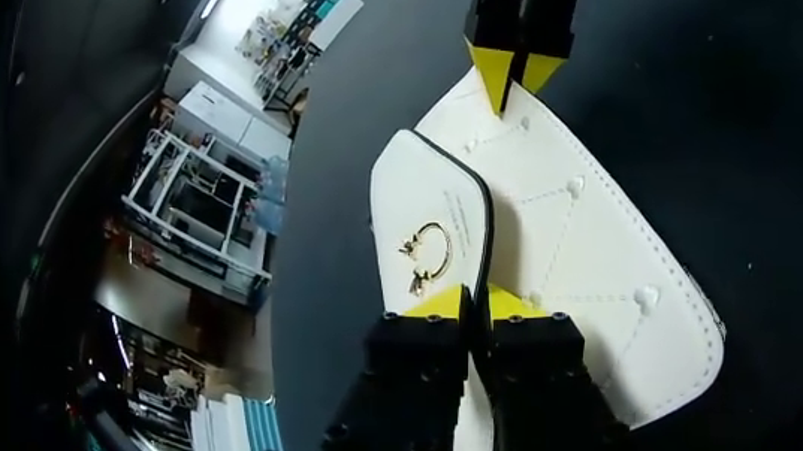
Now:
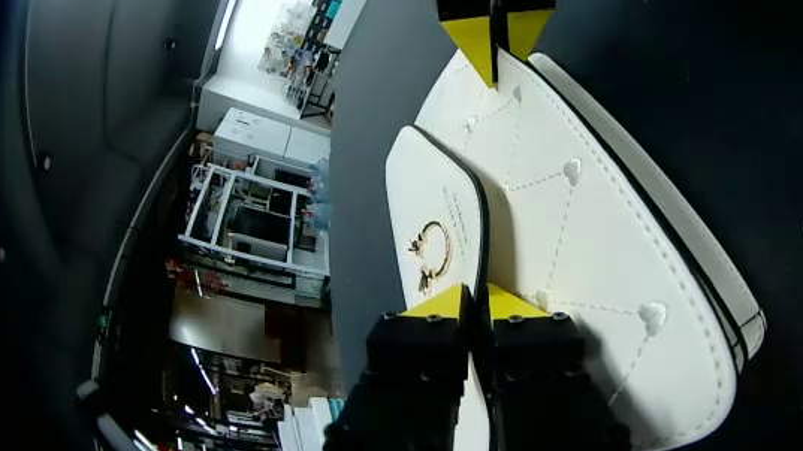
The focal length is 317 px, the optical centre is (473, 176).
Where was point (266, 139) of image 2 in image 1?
[226, 122]
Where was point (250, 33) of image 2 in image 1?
[237, 11]
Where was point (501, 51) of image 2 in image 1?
[515, 84]
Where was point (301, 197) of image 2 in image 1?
[247, 190]
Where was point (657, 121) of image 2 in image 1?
[629, 169]
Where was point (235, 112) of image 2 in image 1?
[203, 87]
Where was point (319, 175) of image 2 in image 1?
[269, 171]
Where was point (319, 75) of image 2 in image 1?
[291, 71]
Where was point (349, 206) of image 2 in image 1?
[306, 205]
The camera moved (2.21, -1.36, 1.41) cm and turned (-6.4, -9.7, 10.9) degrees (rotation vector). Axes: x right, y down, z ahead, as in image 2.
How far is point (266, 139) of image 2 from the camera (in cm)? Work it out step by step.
Match in image 1: (226, 122)
Lens distortion: too large to triangulate
Depth ≈ 395.6 cm
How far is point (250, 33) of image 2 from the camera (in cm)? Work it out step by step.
Match in image 1: (237, 11)
Lens distortion: too large to triangulate
Depth ≈ 420.6 cm
